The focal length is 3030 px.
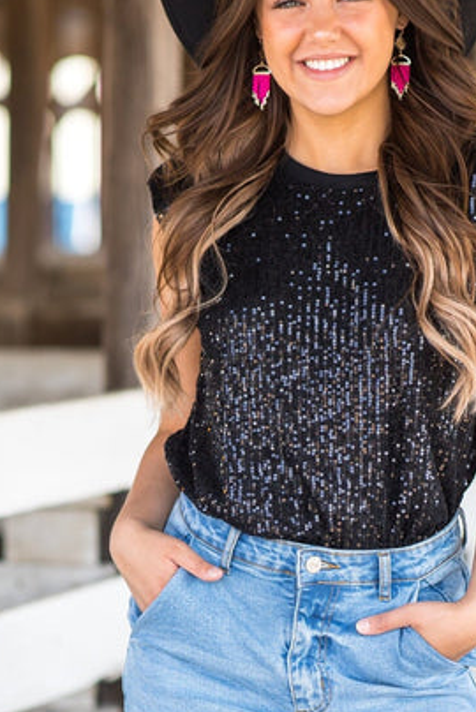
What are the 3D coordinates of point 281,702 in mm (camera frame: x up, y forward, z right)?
(-347, 3025, 43)

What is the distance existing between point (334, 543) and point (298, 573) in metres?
0.06

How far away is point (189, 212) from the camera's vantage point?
3296mm

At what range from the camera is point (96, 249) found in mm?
31100

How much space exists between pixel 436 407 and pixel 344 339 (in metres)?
0.12

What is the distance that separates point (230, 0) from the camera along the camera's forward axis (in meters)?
3.39

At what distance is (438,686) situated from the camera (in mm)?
3083

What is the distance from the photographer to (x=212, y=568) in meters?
3.14

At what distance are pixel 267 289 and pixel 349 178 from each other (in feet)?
0.52

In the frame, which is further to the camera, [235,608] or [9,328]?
[9,328]

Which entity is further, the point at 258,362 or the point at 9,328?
the point at 9,328

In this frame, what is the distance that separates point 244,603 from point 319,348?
10.7 inches

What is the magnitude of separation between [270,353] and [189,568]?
242mm

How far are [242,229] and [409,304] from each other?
0.25 meters

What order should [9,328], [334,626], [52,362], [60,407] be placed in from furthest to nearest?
[9,328], [52,362], [60,407], [334,626]

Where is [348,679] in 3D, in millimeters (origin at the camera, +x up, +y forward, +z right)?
(-322, 3009, 110)

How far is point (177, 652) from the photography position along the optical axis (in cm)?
312

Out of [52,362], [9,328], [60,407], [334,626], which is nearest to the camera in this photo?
[334,626]

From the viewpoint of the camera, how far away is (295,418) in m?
3.11

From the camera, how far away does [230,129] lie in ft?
11.1

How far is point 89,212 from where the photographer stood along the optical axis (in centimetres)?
3274

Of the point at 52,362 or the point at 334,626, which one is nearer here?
the point at 334,626

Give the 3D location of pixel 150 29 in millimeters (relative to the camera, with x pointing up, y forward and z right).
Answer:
(678, 6297, -181)
